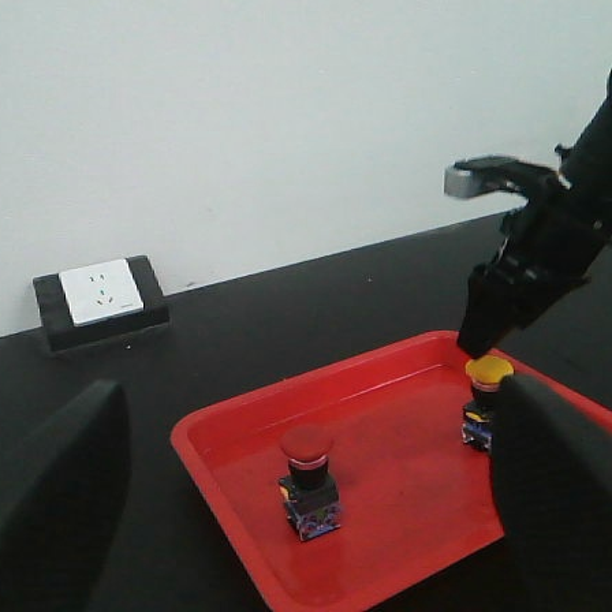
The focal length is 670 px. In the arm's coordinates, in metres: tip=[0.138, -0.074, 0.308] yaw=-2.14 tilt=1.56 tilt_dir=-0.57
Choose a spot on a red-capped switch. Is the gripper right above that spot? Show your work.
Red-capped switch: pixel (309, 478)
Where the gripper would land: below the image
Error right in the image ≈ -0.010 m
Error up in the image ≈ 0.285 m
Image right, in the arm's axes = (cos(yaw), sin(yaw)) = (cos(-2.14), sin(-2.14)) = (-0.539, -0.842)
Image up, in the arm's axes = (-sin(yaw), cos(yaw)) = (0.842, -0.539)
Move = error right · image right + error up · image up = -0.010 · (-0.539, -0.842) + 0.285 · (0.842, -0.539) = (0.245, -0.145) m
Goal = tip + move = (0.138, -0.074) + (0.245, -0.145) = (0.383, -0.219) m
Length of the move = √(0.245² + (-0.145)²) = 0.285 m
Lined up (within 0.02 m)? 0.285 ≥ 0.02, so no
